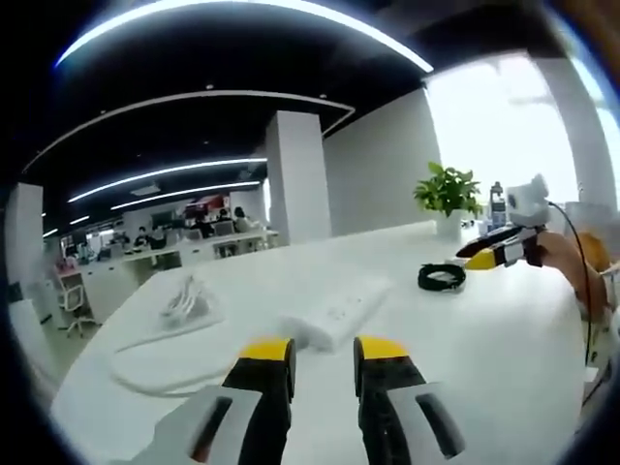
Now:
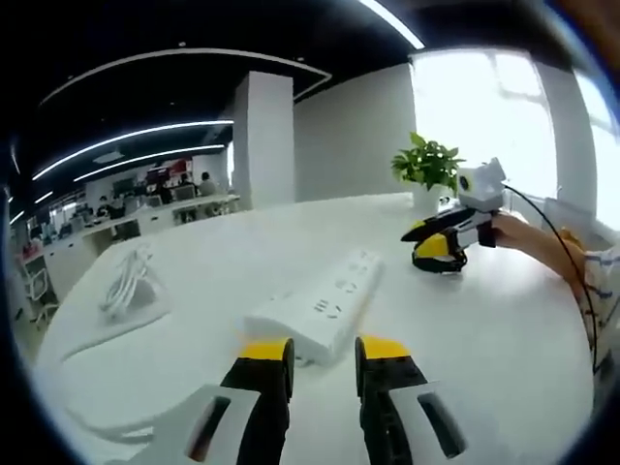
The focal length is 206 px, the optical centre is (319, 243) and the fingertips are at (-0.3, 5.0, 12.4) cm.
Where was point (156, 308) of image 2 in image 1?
[212, 316]
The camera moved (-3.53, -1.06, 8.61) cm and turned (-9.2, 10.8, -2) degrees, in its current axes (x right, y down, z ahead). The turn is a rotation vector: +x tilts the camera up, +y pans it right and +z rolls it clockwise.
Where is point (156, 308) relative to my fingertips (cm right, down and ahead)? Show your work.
Same point in image 1: (212, 316)
Lens distortion: too large to triangulate
Estimated depth ≈ 17.7 cm
Right of the camera ≈ -19.3 cm
Down from the camera ≈ 7.7 cm
From the fingertips = (right, down, depth) - fingertips = (-19.3, 7.7, 17.7) - (-0.3, 5.0, 12.4) = (-19.0, 2.7, 5.3) cm
Between the fingers? no
